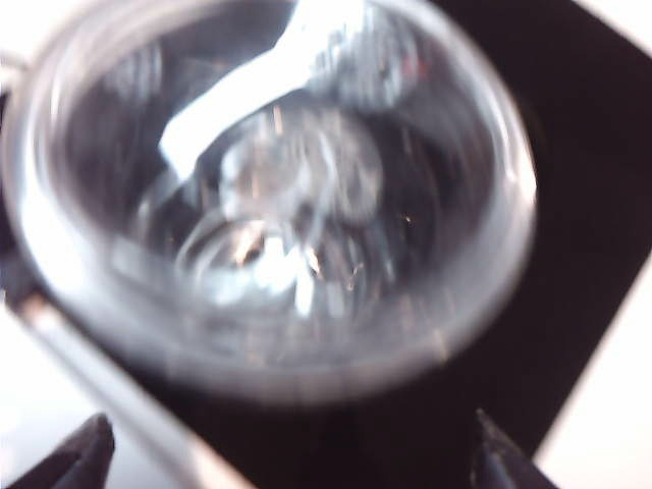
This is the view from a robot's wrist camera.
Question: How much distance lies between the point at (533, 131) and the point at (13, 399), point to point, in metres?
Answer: about 0.271 metres

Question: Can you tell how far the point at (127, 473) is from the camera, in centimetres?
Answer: about 15.1 centimetres

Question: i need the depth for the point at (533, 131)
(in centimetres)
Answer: about 26.5 centimetres

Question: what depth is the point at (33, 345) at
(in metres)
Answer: about 0.156 metres

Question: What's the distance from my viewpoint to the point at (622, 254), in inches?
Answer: about 9.8 inches

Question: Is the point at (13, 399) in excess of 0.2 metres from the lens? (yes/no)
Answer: no

